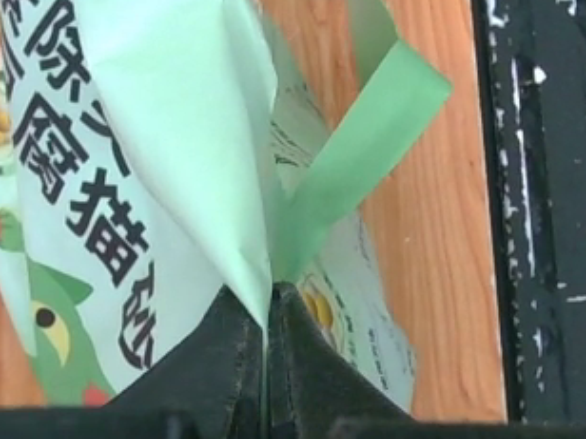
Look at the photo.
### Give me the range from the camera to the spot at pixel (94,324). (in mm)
Seen from the camera, the spot at pixel (94,324) lies at a depth of 220 millimeters.

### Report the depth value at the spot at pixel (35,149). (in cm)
The spot at pixel (35,149) is at a depth of 21.3 centimeters.

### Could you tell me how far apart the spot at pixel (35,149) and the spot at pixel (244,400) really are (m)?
The distance of the spot at pixel (35,149) from the spot at pixel (244,400) is about 0.151 meters.

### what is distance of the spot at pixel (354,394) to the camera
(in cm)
The spot at pixel (354,394) sits 8.8 centimeters from the camera.

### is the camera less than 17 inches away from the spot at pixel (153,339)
yes

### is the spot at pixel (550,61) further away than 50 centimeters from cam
no

